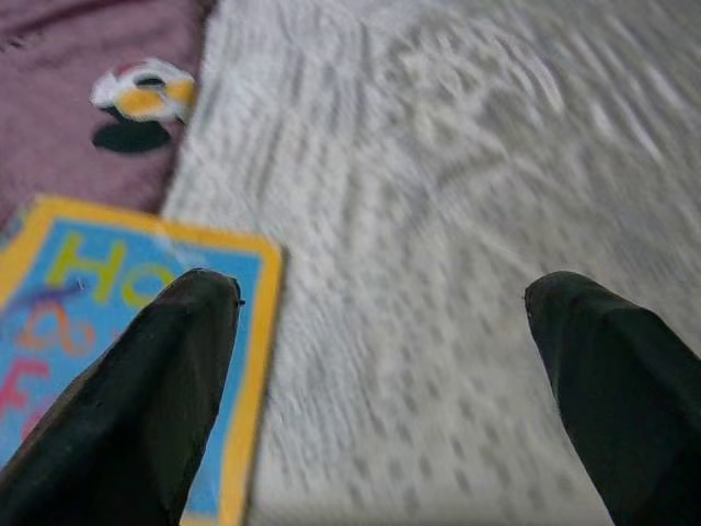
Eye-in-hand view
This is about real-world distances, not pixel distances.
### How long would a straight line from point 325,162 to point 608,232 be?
229 millimetres

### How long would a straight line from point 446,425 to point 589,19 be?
571 millimetres

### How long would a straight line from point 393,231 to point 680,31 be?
511 millimetres

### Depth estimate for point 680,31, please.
558 millimetres

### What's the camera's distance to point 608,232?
341 millimetres

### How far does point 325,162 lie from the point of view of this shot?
381 millimetres

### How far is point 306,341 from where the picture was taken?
278 millimetres

